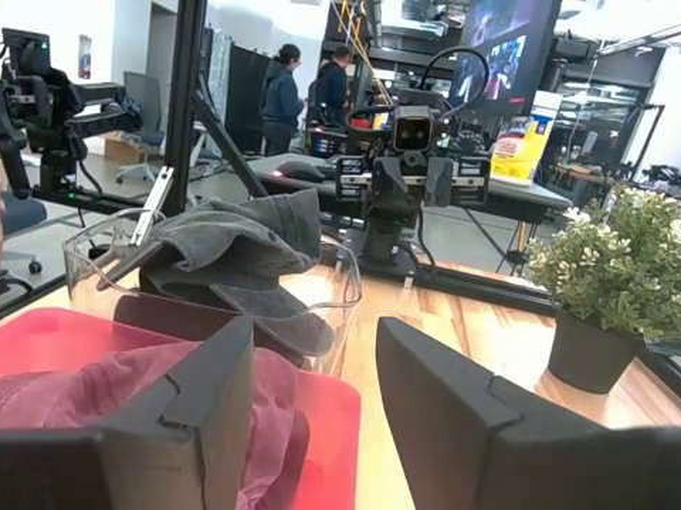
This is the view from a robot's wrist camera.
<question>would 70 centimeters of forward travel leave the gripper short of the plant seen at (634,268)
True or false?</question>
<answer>False</answer>
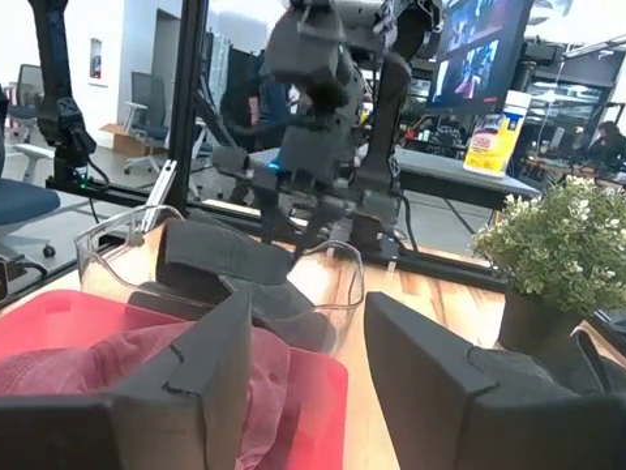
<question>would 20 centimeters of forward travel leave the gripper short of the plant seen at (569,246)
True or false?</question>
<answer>True</answer>
